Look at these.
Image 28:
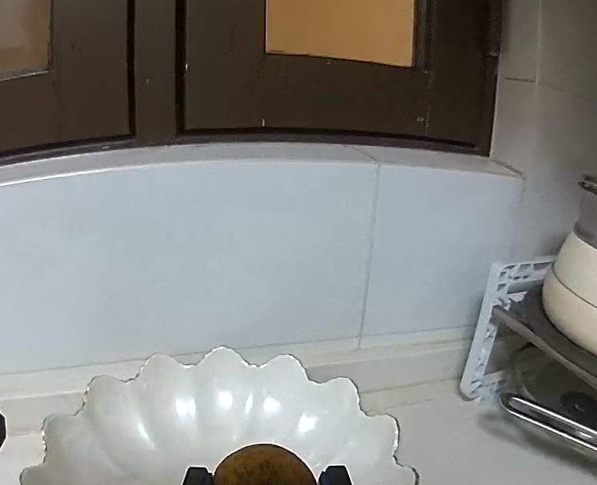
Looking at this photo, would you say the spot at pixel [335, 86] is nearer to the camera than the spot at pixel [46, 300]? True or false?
false
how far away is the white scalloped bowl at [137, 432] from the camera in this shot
roughly 37 centimeters
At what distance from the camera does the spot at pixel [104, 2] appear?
roughly 38 centimeters
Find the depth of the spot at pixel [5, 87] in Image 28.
roughly 37 centimeters
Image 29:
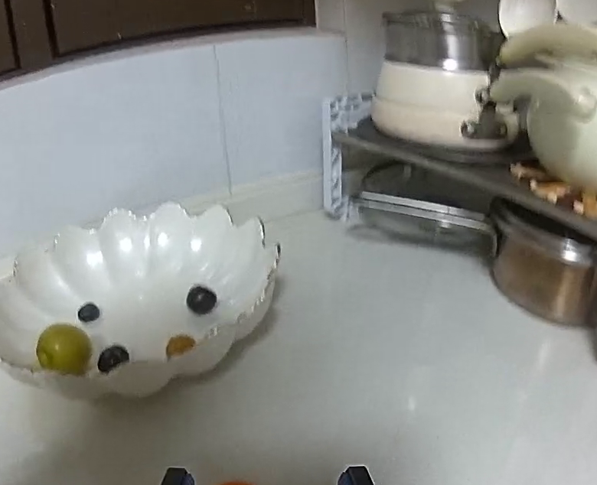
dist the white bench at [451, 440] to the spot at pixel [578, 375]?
roughly 16 centimeters
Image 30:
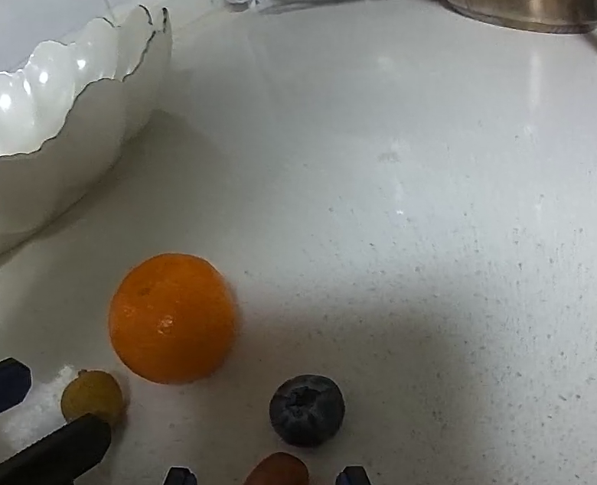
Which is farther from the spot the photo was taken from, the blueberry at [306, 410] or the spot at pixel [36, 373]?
the spot at pixel [36, 373]
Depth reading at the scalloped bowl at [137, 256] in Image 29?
roughly 51 centimeters
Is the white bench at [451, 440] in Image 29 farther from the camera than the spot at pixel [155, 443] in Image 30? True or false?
true
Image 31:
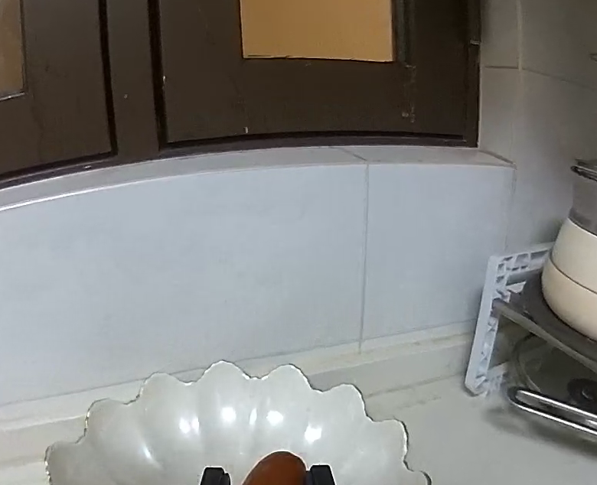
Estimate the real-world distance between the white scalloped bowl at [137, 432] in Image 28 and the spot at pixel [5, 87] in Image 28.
roughly 35 centimeters
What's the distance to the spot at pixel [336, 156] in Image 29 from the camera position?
roughly 59 centimeters
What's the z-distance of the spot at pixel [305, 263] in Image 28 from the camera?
roughly 45 centimeters
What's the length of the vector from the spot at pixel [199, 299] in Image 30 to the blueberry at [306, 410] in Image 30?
roughly 5 centimeters
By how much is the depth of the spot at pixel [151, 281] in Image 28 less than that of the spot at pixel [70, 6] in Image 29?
6 centimeters
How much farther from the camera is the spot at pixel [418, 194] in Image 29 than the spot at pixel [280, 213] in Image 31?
21 centimeters
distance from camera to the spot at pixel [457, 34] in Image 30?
roughly 34 centimeters
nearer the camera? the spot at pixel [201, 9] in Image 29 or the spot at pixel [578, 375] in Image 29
the spot at pixel [578, 375] in Image 29
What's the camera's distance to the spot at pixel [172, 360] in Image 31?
roughly 42 centimeters
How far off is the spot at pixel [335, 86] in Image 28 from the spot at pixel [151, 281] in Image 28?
roughly 26 centimeters
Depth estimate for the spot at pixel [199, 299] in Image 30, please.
roughly 15 centimeters
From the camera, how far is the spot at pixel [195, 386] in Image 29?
roughly 36 centimeters
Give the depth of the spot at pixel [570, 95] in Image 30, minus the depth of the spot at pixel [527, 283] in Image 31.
-19 centimeters
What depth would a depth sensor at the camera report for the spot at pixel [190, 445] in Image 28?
roughly 38 centimeters
